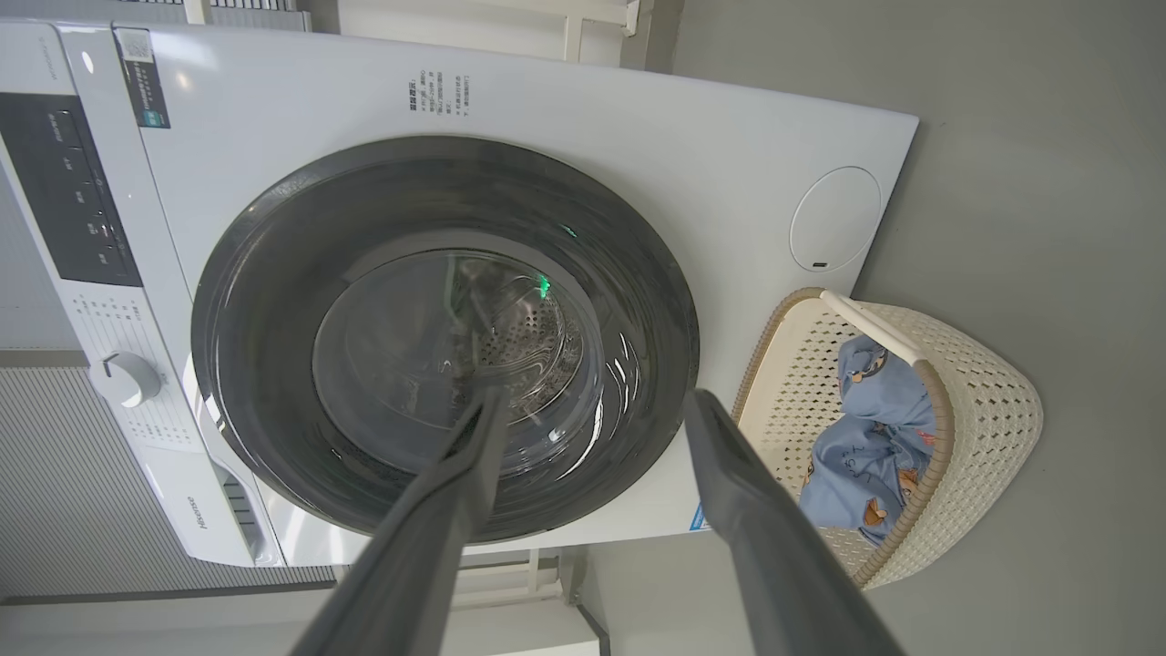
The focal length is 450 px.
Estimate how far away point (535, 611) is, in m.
1.49
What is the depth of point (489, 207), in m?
0.35
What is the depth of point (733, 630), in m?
0.72
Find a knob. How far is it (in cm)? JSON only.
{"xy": [122, 377], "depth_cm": 38.0}
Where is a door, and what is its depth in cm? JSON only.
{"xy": [265, 274], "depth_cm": 34.3}
